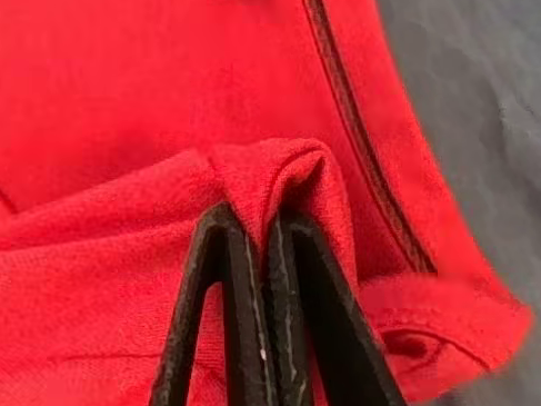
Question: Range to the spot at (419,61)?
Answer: 0.141 m

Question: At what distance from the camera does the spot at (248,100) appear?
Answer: 0.142 m

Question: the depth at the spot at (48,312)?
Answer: 0.134 m

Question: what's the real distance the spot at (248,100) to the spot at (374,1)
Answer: 0.030 m

